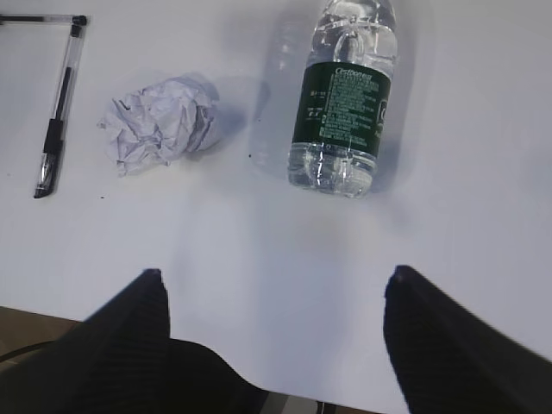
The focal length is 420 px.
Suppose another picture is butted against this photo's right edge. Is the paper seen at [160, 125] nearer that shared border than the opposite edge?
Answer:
no
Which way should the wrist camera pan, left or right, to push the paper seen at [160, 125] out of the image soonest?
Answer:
right
